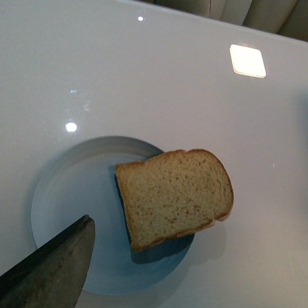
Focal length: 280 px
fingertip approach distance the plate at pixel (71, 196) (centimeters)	19.9
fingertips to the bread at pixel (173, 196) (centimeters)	24.5
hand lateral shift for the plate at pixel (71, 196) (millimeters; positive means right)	-143
